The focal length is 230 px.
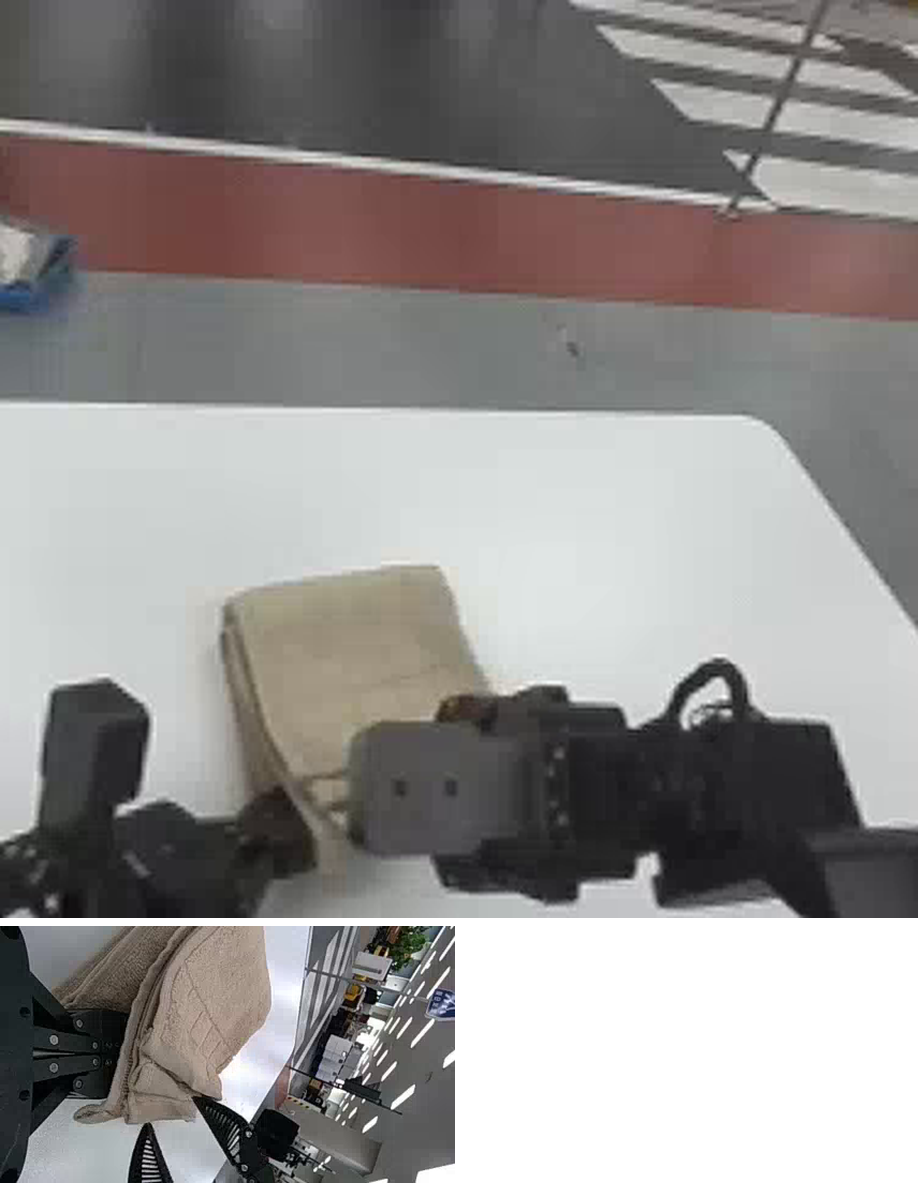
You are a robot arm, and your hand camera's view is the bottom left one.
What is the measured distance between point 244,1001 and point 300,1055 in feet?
20.121

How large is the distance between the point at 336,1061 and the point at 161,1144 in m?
9.548

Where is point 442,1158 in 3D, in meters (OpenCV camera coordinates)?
(3.222, 1.568, 3.460)

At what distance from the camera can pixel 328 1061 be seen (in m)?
9.032

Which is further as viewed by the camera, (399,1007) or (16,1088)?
(399,1007)

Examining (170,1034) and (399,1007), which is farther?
(399,1007)

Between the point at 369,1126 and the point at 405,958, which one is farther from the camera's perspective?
the point at 405,958

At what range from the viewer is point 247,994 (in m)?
0.264

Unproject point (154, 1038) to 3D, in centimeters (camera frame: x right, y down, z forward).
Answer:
(-4.9, -1.1, 15.6)

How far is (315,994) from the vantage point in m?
4.770

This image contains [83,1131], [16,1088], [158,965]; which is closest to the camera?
[16,1088]

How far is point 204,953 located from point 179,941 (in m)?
0.020

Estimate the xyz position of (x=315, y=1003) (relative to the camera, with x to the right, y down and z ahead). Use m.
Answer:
(1.972, -1.119, 5.173)

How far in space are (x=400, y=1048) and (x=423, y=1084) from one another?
275.5 centimetres

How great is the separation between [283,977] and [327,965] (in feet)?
14.955

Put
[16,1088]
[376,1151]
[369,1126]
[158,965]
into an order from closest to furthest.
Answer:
[16,1088]
[158,965]
[376,1151]
[369,1126]

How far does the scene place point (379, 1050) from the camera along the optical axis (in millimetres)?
9009

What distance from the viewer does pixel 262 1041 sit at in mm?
513

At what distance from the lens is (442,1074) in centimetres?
451.0

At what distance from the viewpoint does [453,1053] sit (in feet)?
14.589

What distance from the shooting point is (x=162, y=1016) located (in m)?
0.160

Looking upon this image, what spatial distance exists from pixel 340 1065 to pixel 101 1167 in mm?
9756

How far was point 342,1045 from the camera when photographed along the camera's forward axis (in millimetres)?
8455
